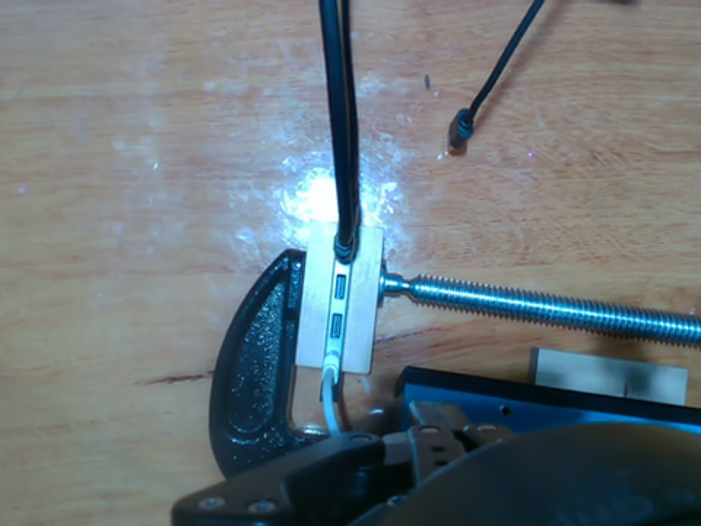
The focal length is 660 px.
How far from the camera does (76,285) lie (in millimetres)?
360

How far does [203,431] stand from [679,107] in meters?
0.31

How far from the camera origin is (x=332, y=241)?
33.1cm

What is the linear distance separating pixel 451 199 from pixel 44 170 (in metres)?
0.23

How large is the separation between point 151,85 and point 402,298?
18.3 centimetres

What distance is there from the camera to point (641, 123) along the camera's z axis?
1.198 ft

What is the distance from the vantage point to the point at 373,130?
36.4cm

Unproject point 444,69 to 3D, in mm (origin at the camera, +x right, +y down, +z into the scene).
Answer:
(52, -106, 366)

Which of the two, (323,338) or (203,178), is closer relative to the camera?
(323,338)

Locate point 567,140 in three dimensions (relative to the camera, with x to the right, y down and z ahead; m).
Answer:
(0.117, -0.066, 0.365)

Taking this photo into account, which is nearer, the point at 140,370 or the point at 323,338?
the point at 323,338

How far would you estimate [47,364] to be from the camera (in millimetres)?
358

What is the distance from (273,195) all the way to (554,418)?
0.600 feet

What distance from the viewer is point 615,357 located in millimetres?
356

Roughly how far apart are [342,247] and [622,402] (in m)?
0.15

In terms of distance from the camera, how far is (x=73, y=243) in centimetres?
36.1

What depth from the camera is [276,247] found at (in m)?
0.36

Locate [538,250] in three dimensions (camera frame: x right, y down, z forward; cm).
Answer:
(10.1, -0.7, 36.2)

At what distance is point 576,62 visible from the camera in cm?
36.7

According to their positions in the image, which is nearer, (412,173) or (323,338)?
(323,338)

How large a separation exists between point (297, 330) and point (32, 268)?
15.3 centimetres
